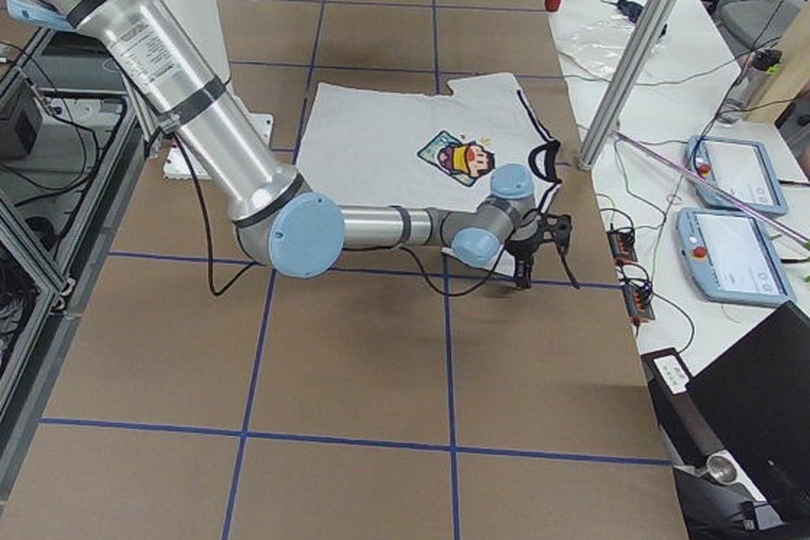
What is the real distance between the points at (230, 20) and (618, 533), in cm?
185.2
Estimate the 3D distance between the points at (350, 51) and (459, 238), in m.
1.08
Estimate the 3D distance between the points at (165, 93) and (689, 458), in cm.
116.5
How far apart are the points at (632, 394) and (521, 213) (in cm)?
43.9
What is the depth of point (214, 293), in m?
1.20
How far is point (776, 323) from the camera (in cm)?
80.6
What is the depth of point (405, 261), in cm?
125.8
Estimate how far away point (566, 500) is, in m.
0.95
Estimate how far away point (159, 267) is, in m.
1.25
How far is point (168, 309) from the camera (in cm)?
118.3
